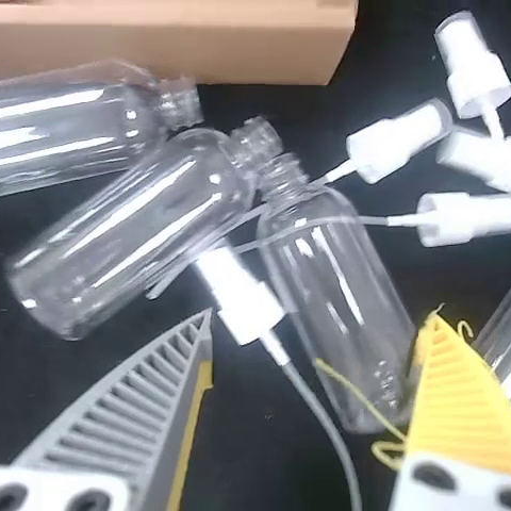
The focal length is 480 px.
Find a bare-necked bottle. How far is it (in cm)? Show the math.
Location: (32, 132)
Opposite edges: (53, 71), (75, 179)
Span in pixels = √((75 - 53)² + (179 - 71)²) = 110 px
True span ≈ 4.4 cm
Depth = focal length · true span / span in pixels = 480 · 4.4 / 110 = 19.2 cm
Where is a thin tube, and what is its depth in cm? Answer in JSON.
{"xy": [268, 340], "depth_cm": 20.6}
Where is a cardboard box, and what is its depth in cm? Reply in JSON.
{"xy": [221, 42], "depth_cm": 18.7}
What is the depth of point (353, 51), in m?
0.232
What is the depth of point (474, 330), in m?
0.220
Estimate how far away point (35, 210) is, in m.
0.219
